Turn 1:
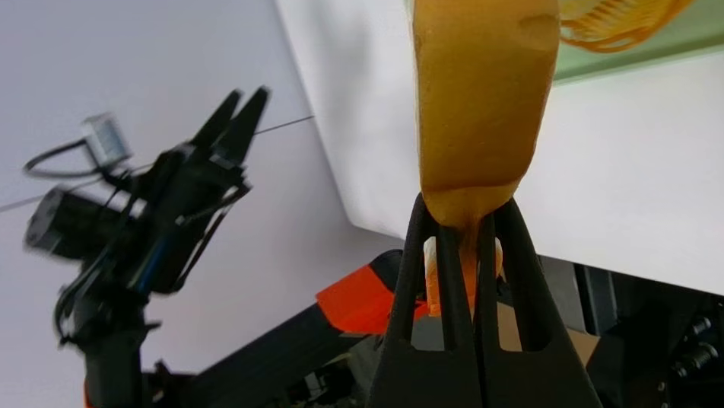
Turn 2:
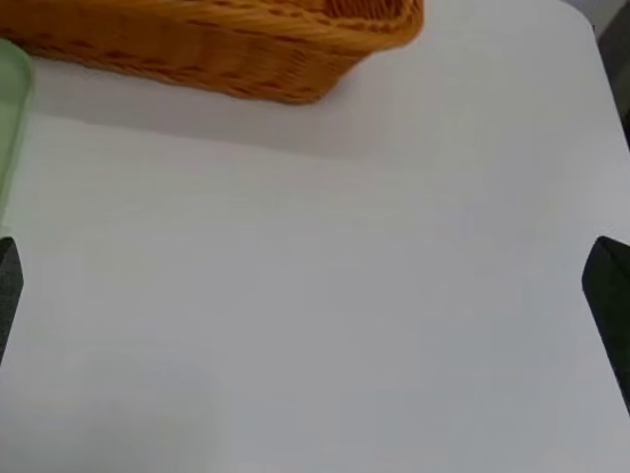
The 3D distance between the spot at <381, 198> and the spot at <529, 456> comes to 17.1 centimetres.
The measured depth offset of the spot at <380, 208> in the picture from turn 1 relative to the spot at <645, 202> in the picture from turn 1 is 42.4 centimetres.
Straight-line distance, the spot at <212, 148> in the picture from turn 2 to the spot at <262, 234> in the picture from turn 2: 6.7 centimetres.
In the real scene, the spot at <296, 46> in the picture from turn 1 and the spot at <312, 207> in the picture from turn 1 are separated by 27.1 centimetres, point to point.
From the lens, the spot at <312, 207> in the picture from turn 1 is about 88.5 centimetres away.
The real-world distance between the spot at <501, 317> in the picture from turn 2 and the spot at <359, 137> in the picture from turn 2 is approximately 14.5 centimetres.
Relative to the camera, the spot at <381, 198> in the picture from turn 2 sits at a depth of 46.2 centimetres.
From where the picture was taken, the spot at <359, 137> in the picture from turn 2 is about 48.7 centimetres away.
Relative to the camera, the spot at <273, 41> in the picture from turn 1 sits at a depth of 84.1 centimetres.
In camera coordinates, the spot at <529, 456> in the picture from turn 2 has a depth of 38.8 centimetres.
